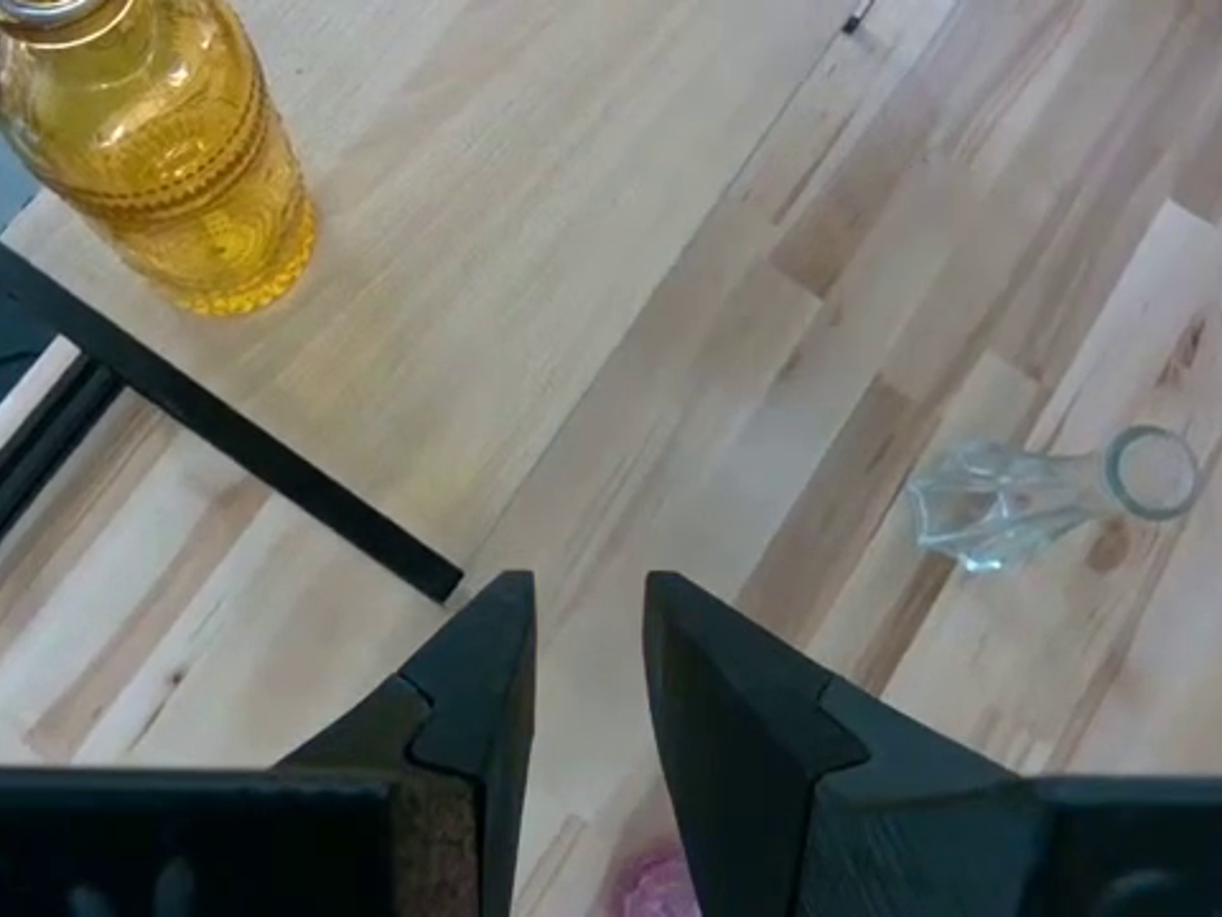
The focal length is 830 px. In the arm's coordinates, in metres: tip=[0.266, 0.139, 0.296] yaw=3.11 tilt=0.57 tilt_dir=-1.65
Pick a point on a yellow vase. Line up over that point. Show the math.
Yellow vase: at (161, 141)
Where the gripper would land: (528, 639)
Gap right in the image ≈ -0.094 m
Gap up in the image ≈ 0.113 m
Image right, in the arm's axes = (cos(yaw), sin(yaw)) = (cos(3.11), sin(3.11)) = (-1.000, 0.032)
Image up, in the arm's axes = (-sin(yaw), cos(yaw)) = (-0.032, -1.000)
Move = gap right × image right + gap up × image up = -0.094 × (-1.000, 0.032) + 0.113 × (-0.032, -1.000) = (0.090, -0.116) m
Target = tip + move = (0.266, 0.139) + (0.090, -0.116) = (0.356, 0.023) m
Distance to move = √(0.090² + (-0.116)²) = 0.147 m
Lined up to begin with (within 0.02 m)? 0.147 ≥ 0.02, so no
